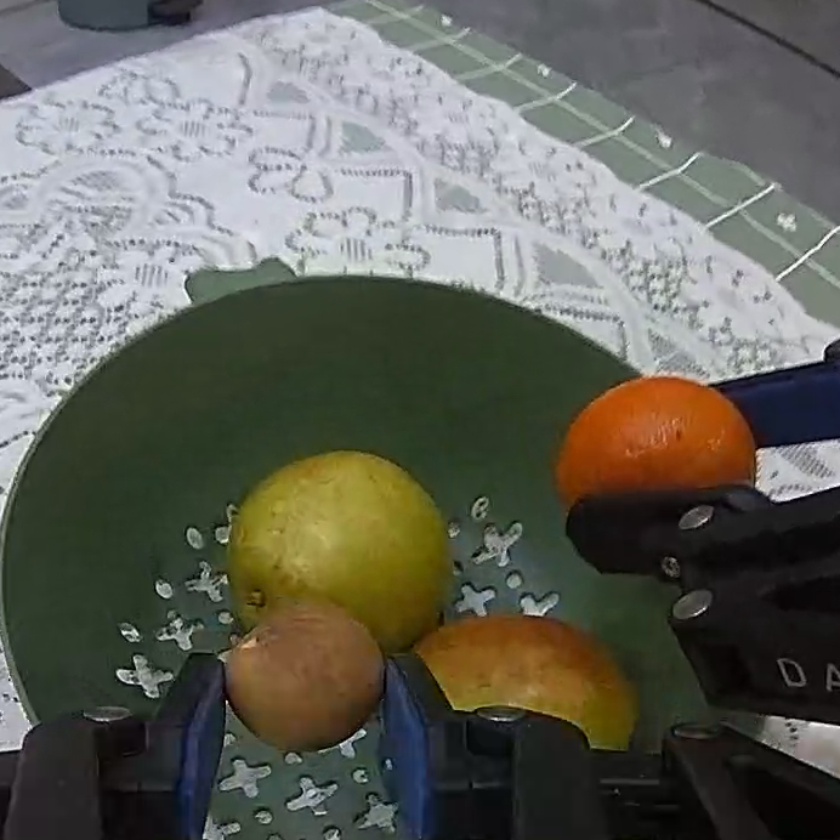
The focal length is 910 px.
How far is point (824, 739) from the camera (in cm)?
26.8
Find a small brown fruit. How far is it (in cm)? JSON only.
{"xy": [306, 679], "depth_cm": 14.3}
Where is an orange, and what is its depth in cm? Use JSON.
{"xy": [657, 432], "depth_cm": 18.8}
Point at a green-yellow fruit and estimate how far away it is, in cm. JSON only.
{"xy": [346, 531], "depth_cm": 24.0}
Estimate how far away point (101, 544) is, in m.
0.252
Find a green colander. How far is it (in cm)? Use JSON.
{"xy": [454, 382], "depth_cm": 28.8}
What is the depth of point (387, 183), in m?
0.454
